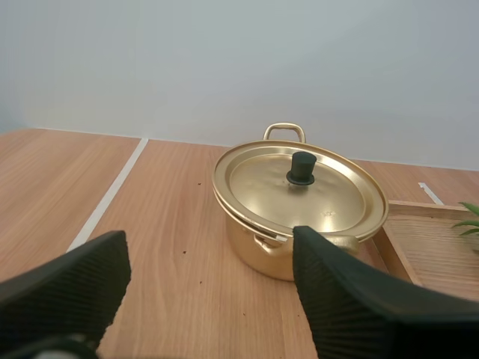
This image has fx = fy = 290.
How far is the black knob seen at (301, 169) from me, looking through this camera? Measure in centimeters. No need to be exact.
27 centimeters
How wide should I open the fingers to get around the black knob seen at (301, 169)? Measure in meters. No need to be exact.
0.02 meters
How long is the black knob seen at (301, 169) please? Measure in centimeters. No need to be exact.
3 centimeters
